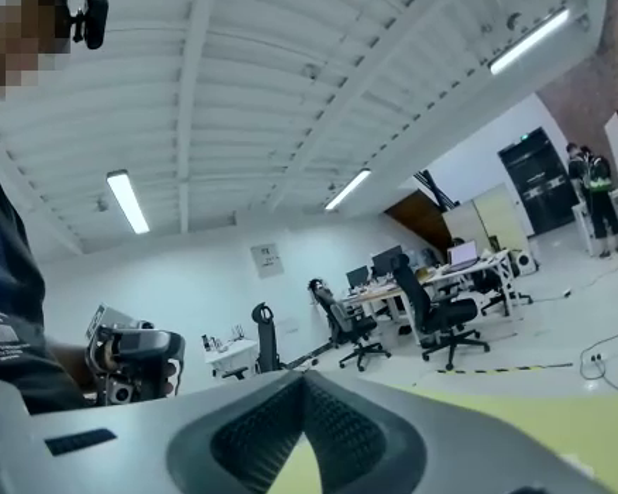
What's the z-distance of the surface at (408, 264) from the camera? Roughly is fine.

214 centimetres or so.

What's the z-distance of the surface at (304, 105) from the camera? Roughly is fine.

215 centimetres or so.

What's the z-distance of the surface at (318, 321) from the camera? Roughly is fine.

376 centimetres or so.

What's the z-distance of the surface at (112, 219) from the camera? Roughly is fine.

237 centimetres or so.

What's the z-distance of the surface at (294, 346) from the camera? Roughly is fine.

341 centimetres or so.

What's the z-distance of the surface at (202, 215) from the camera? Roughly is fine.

353 centimetres or so.

